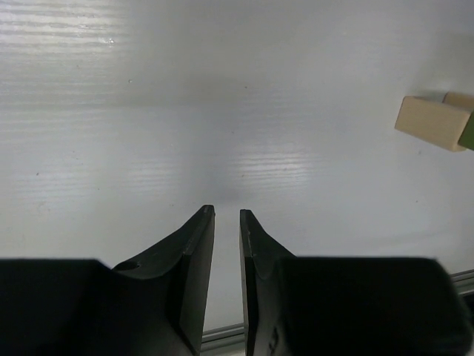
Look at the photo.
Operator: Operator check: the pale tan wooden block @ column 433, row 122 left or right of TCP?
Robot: right
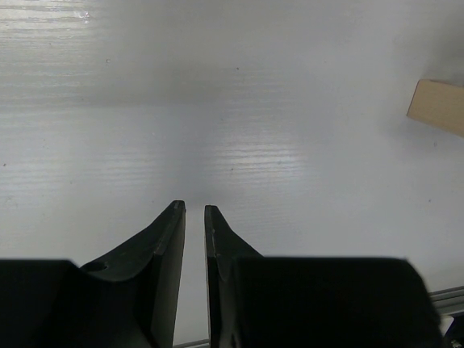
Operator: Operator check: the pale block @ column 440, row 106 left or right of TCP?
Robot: right
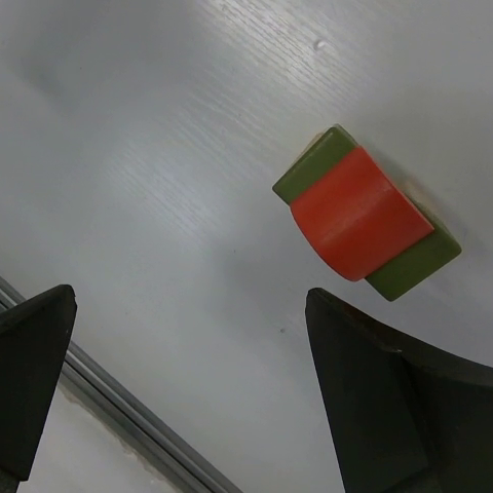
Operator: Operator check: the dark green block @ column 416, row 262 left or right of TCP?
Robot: right
